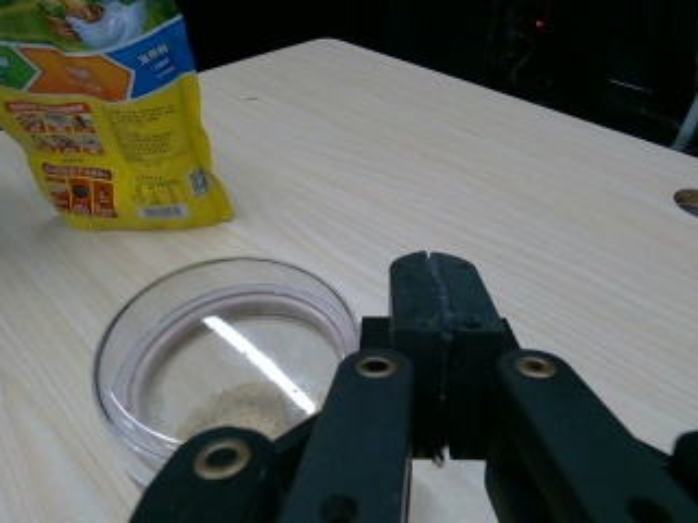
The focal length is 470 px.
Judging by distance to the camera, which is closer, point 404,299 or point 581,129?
point 404,299

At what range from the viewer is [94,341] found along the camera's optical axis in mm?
284

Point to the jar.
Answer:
(225,336)

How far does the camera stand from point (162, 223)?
0.354 metres

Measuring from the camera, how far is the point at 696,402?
240 mm

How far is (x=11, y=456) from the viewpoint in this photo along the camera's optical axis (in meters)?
0.233

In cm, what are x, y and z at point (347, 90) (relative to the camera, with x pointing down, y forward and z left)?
(-19.9, 55.2, 0.0)

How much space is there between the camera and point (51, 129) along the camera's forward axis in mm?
318

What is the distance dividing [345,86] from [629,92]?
5.495 ft

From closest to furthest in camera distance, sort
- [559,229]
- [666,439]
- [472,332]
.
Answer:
1. [472,332]
2. [666,439]
3. [559,229]

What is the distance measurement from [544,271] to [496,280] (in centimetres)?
3.7

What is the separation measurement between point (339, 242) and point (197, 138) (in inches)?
4.63

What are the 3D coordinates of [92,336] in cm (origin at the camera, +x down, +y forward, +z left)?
(4.4, 28.7, 14.8)

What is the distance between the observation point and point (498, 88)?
1.845m

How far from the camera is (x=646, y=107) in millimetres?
1714

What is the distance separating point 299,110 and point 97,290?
11.50 inches

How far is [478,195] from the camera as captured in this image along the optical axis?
390 millimetres

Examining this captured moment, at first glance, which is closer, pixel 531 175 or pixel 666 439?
pixel 666 439
